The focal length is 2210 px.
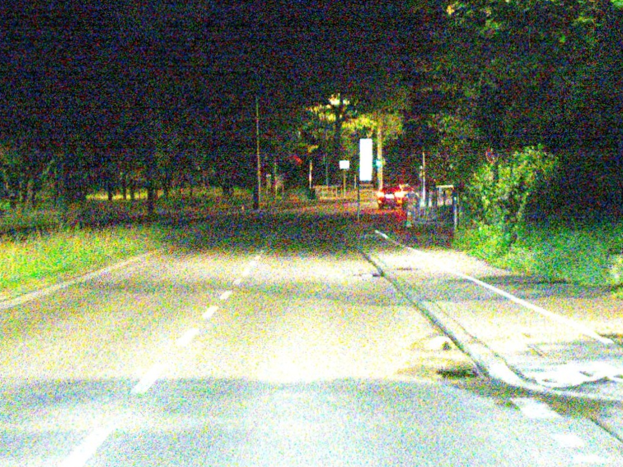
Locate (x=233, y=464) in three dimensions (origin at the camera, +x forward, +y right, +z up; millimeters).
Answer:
(12969, -460, -1351)

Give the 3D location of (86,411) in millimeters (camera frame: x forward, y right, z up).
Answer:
(15990, -1629, -1277)

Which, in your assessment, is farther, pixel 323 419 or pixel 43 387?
pixel 43 387

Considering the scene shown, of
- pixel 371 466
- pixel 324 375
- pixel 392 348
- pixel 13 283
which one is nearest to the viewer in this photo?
pixel 371 466

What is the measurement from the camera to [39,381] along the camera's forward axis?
18.4 metres

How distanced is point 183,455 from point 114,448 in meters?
0.65

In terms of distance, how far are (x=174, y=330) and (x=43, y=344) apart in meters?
2.91

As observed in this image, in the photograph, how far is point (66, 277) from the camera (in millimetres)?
38287

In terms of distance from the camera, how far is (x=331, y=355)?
21.9m

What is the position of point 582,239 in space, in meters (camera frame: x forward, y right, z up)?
(40.70, 5.01, -0.10)

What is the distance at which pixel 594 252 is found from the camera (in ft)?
133

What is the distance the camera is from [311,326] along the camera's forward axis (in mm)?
26415

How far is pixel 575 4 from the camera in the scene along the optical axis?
29257mm

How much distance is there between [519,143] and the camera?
53366 millimetres

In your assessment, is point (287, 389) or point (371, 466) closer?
point (371, 466)

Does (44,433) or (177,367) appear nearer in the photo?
(44,433)

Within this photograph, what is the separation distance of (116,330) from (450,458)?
12.0 metres

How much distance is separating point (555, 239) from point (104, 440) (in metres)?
28.3

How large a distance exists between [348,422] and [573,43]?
17.0 m

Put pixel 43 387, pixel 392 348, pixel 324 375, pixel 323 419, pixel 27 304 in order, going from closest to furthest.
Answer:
pixel 323 419, pixel 43 387, pixel 324 375, pixel 392 348, pixel 27 304

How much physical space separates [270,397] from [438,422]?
2.17 metres

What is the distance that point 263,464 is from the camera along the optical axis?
12937 millimetres

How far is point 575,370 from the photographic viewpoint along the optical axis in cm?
1928
